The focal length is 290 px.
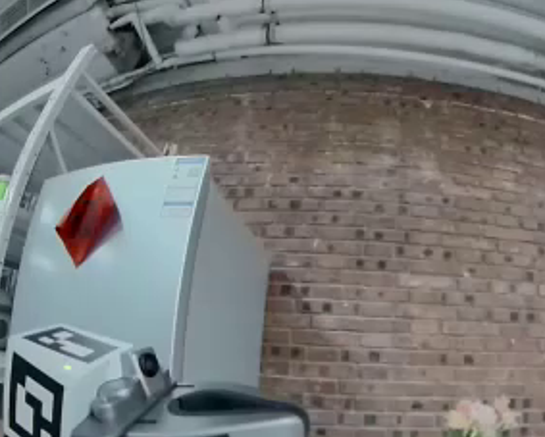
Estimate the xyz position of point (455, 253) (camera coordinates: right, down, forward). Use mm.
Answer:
(692, 103, 970)

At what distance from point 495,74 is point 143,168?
1.529m

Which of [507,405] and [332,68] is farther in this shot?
[332,68]

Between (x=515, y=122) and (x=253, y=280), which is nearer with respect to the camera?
(x=253, y=280)

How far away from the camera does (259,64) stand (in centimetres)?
171.0

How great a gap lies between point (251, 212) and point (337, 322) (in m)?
0.585

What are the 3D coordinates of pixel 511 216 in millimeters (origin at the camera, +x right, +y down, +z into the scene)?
(975, -72, 969)

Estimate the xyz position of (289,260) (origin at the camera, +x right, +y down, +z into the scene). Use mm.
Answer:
(63, 161, 1144)

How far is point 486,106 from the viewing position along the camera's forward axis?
1.246m

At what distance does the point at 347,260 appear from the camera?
1.078m

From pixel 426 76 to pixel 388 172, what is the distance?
0.685 metres

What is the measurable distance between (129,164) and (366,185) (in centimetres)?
86.4

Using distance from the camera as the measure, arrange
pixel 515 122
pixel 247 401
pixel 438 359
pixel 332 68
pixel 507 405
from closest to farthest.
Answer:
pixel 247 401
pixel 507 405
pixel 438 359
pixel 515 122
pixel 332 68

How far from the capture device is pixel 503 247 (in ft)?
3.029

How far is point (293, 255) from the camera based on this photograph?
1.150 metres

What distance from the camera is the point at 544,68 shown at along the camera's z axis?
40.03 inches

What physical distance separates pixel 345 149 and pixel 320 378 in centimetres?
96.8

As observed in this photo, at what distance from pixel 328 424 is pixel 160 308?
74.0 cm

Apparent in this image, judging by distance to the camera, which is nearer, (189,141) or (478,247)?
(478,247)

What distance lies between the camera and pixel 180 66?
1888 mm

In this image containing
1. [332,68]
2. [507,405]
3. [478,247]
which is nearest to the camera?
[507,405]

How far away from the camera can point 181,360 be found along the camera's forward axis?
51.2 centimetres

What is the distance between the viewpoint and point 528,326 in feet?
2.493
